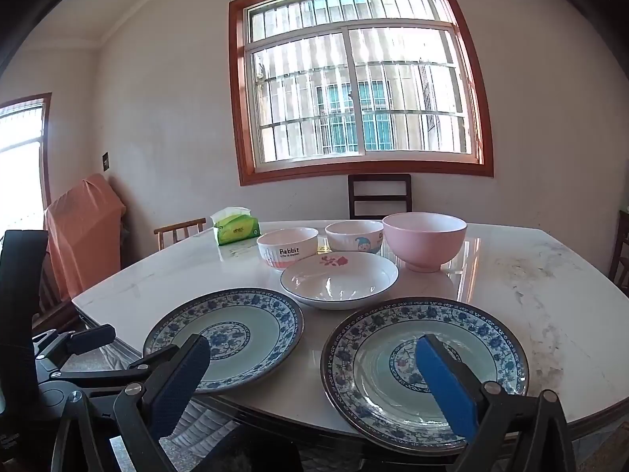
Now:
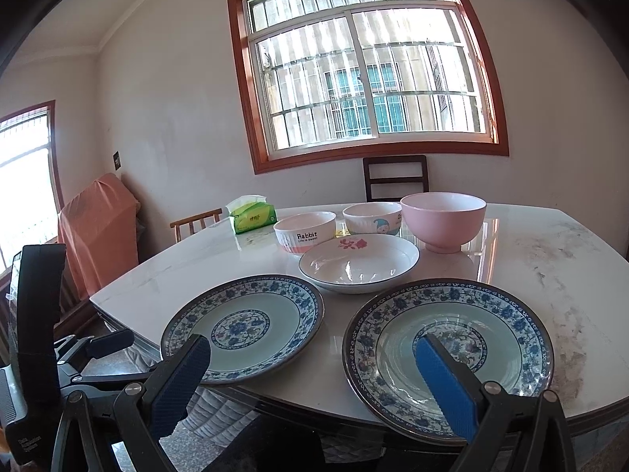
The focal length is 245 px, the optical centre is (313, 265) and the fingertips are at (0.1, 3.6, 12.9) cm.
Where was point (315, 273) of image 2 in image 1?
[296, 289]
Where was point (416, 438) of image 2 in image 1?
[393, 449]
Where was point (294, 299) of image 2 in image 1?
[275, 313]
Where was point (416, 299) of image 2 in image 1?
[394, 317]
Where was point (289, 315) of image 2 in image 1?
[269, 329]
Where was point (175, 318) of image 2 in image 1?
[157, 326]
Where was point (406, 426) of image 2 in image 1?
[382, 437]
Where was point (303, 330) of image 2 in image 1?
[282, 344]
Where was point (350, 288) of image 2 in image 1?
[329, 304]
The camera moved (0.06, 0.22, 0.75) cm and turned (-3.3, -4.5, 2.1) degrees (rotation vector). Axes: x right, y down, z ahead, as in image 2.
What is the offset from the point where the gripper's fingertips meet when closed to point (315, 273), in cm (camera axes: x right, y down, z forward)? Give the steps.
Same point in image 1: (296, 289)
Lens distortion: small
Without the rotation = (296, 289) rotated by (3.3, 4.5, -2.1) degrees = (316, 275)
Parallax in y = 275 - 273 = 2 px, too small to triangulate
Depth ~ 35.3 cm
Right of the camera = (x - centre x) * depth / focal length = (315 - 313) * 35.3 / 245 = 0.3 cm
Down from the camera = (y - centre y) * depth / focal length = (273 - 265) * 35.3 / 245 = 1.2 cm
Offset = (right, down, depth) - fingertips = (0.3, 1.2, 35.3) - (0.1, 3.6, 12.9) = (0.2, -2.4, 22.4) cm
Between the fingers? no
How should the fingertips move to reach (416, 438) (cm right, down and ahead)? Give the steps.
Same point in image 1: (393, 449)
Lens distortion: too large to triangulate
Depth ~ 11.0 cm
Right of the camera ~ 6.3 cm
Down from the camera ~ 10.5 cm
Offset = (right, down, depth) - fingertips = (6.3, 10.5, 11.0) - (0.1, 3.6, 12.9) = (6.2, 6.9, -1.9) cm
Between the fingers? no
